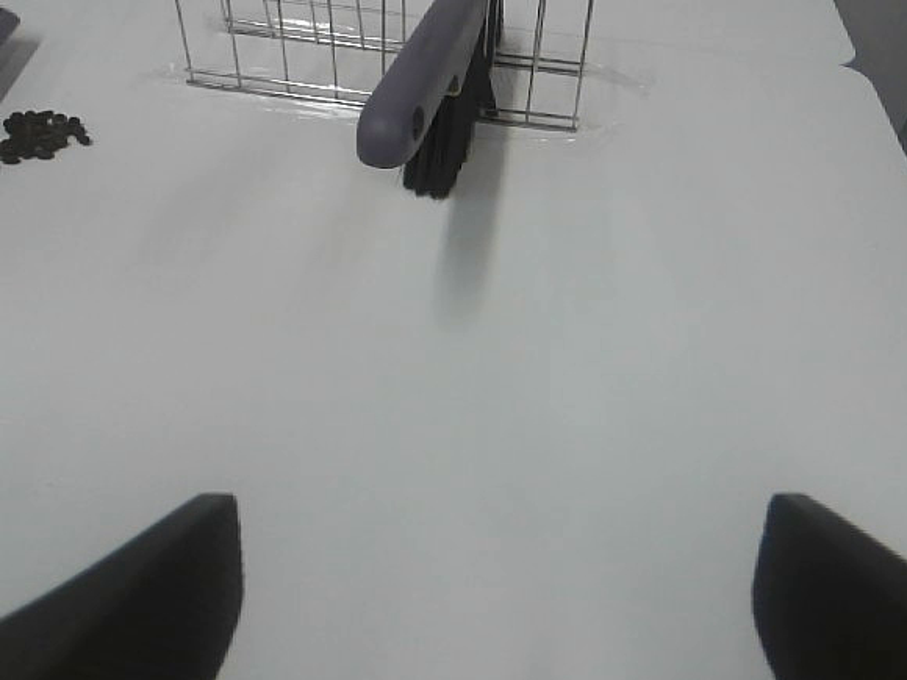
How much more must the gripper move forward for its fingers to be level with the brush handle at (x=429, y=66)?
About 0.33 metres.
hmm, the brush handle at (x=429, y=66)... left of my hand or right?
Left.
